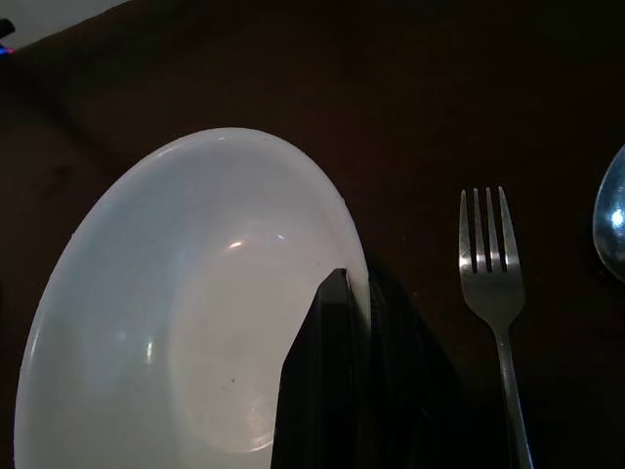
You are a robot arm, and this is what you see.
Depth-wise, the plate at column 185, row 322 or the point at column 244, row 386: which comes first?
The point at column 244, row 386
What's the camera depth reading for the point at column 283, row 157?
Around 11.6 centimetres
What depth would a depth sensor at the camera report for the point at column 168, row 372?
Around 15.5 centimetres
